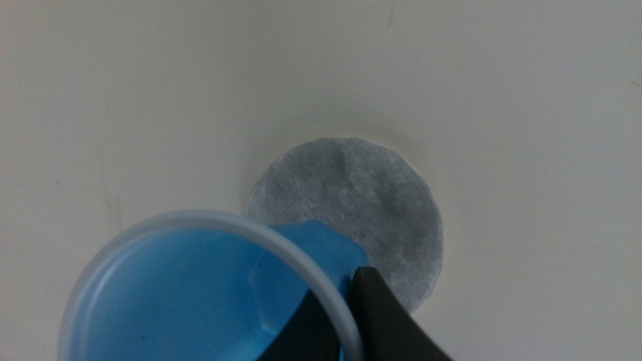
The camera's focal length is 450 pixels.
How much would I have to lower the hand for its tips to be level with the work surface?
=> 7.8 centimetres
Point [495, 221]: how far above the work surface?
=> 0.0 centimetres
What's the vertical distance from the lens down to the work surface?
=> 19.5 centimetres
